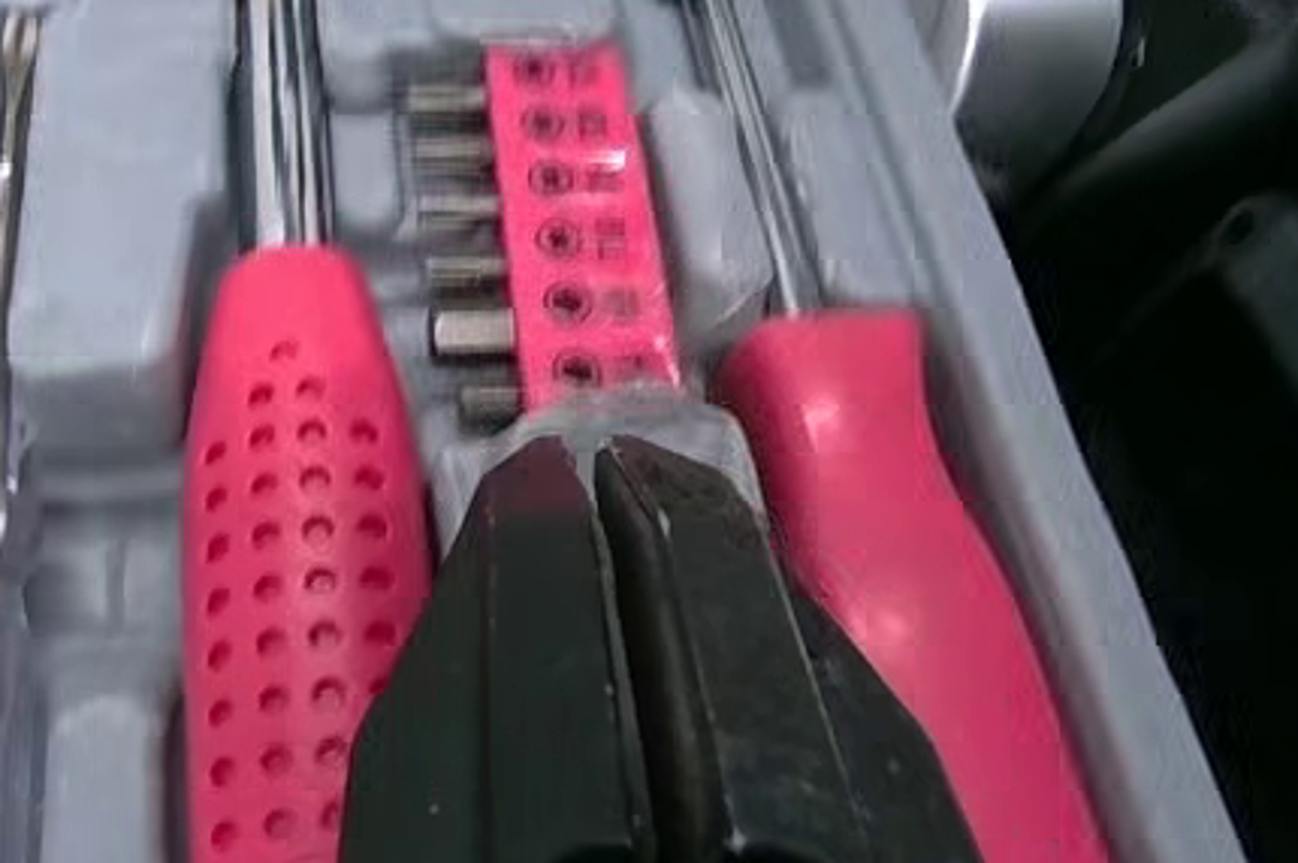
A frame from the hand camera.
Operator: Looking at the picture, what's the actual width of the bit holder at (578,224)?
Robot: 0.016 metres.
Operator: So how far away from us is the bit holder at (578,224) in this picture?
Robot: 0.119 metres.
